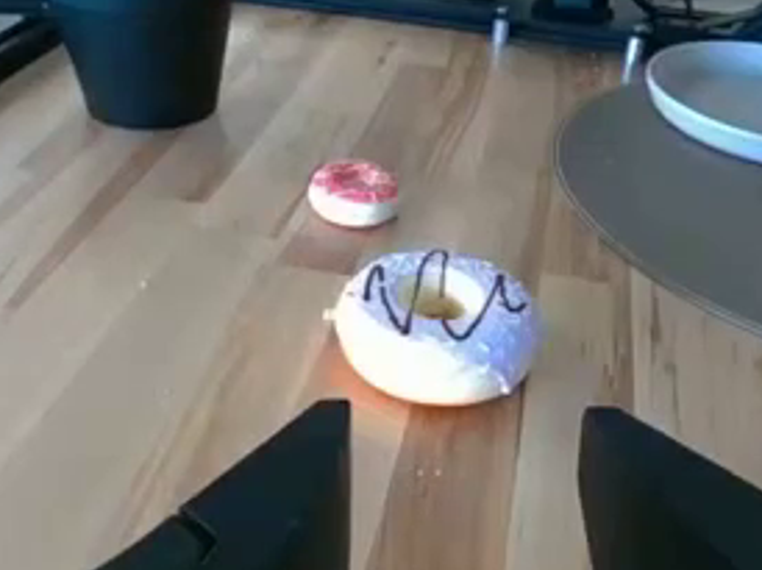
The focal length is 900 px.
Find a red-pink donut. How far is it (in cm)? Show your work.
Position in the image: (351, 193)
Edge pixels: (310, 193), (396, 193)
Size in the image = 396 - 310 = 86 px
Physical size: about 4.7 cm
Distance = focal length * physical size / size in the image = 900 * 4.7 / 86 = 49.2 cm
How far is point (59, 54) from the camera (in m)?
0.67
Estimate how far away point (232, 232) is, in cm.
47.6
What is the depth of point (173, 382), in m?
0.38
